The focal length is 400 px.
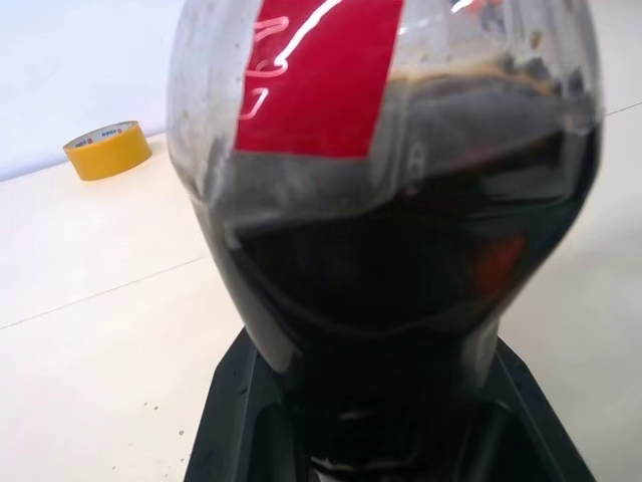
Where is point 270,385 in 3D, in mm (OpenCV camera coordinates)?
(-8, 23, 65)

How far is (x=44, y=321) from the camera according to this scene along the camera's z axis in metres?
0.227

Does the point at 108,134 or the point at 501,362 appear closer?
the point at 501,362

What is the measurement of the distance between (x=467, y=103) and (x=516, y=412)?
0.075 m

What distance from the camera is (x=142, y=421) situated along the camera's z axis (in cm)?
15.4

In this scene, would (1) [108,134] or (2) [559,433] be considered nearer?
(2) [559,433]

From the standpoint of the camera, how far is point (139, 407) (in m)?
0.161

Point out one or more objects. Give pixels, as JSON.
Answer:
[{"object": "red label", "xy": [322, 75]}, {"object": "dark drink", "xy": [401, 251]}]

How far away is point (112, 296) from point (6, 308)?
7.8cm

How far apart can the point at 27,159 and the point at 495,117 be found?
0.622 m

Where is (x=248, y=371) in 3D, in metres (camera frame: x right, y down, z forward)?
(-0.012, 0.022, 0.067)

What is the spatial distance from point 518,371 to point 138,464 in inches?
5.29

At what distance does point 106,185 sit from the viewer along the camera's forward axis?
41.6 centimetres

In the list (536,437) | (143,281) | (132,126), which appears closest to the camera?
(536,437)

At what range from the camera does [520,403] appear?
0.064m

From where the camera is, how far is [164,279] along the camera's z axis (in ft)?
0.778

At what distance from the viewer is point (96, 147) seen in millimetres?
420

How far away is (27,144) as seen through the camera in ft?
1.709
